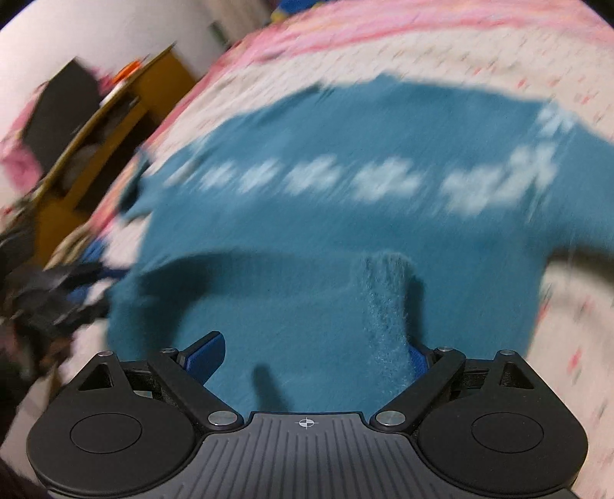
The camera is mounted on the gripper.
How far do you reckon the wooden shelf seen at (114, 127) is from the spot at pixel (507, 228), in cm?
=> roughly 149.2 centimetres
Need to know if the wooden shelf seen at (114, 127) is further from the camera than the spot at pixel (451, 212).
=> yes
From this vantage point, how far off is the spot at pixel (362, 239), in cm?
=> roughly 19.2 centimetres
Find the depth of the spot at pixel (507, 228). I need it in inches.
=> roughly 5.4 inches
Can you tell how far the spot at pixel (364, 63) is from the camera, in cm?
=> roughly 36.2 centimetres
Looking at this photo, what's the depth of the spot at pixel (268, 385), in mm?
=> roughly 158 millimetres
